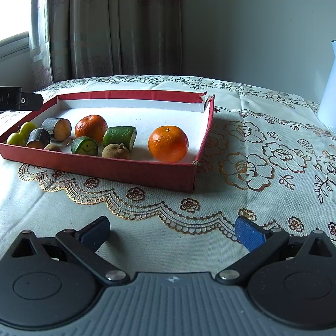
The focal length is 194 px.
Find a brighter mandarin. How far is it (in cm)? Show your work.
Location: (168, 143)
Edge pixels: (147, 144), (188, 144)
Size in the image = 188 - 147 = 41 px
True size ~ 4.4 cm
Depth = focal length * true size / size in the image = 194 * 4.4 / 41 = 20.8 cm
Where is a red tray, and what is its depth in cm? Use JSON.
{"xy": [112, 168], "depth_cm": 18.0}
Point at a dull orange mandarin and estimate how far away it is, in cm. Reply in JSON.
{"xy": [91, 126], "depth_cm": 23.0}
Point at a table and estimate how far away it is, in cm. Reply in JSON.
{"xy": [265, 165], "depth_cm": 21.7}
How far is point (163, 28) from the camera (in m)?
0.965
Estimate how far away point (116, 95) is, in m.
0.330
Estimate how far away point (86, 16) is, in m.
0.569
